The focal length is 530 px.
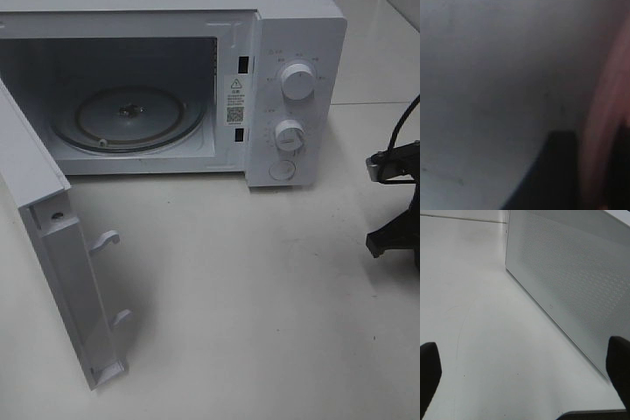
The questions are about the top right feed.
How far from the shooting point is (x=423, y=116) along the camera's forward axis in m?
0.128

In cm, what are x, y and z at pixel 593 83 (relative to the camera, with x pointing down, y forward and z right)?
(-0.5, 12.6, 1.6)

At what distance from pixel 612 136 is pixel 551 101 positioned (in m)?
0.019

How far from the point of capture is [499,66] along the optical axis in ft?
0.406

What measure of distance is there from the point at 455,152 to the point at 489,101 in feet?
0.050

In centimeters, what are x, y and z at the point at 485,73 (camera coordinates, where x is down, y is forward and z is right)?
(-0.7, 12.4, -0.9)

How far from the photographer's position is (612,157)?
0.346ft

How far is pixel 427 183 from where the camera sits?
0.135m

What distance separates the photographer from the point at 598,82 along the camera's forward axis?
0.125 metres

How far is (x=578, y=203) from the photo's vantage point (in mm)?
109

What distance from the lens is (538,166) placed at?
10.0 centimetres

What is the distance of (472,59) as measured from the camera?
12.3cm

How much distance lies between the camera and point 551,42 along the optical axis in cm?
12.2

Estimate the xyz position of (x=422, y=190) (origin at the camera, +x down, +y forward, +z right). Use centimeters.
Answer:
(2.0, 13.6, -2.4)

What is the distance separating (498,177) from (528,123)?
0.63 inches
